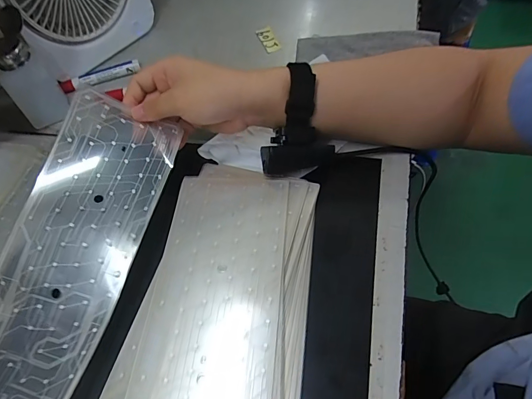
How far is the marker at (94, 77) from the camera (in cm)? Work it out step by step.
Opposite edges: (60, 88), (139, 65)
Actual size parallel to the image plane ≈ 11.5 cm
Size in the image = √((139 - 60)² + (88 - 65)²) = 82 px
Focal length ≈ 360 px
Distance from the camera = focal length × actual size / size in the image = 360 × 11.5 / 82 = 50.5 cm
